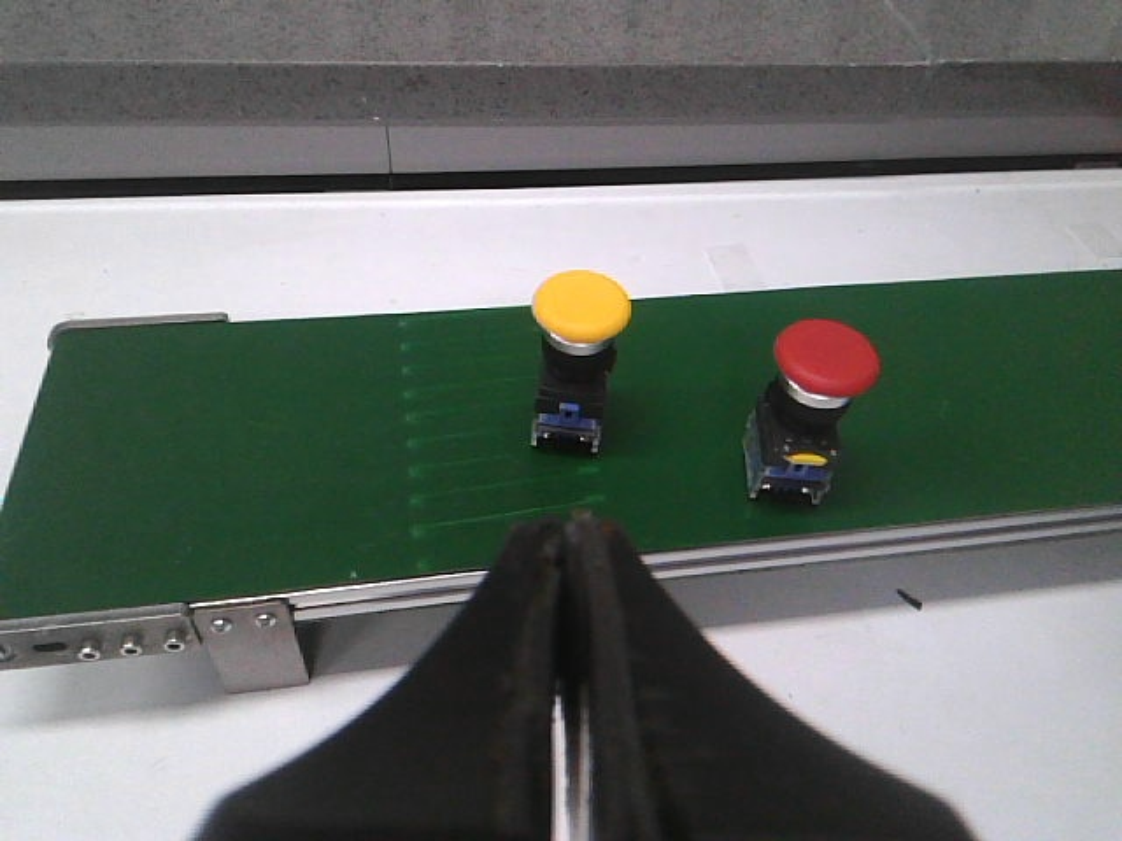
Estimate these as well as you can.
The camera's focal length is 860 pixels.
(1) How wide is the yellow button located at (582,305) where the fingers would close on it (mm)? Number only.
Solution: 37
(2) What would you say the width of the red button located at (824,354) is (mm)? Number only.
Solution: 36
(3) What is the true 3D distance from the red button located at (824,354) to the yellow button located at (582,305) (mm)? Number only.
Solution: 91
(4) Report the depth value at the red button located at (824,354). Use mm. Number only.
Solution: 317
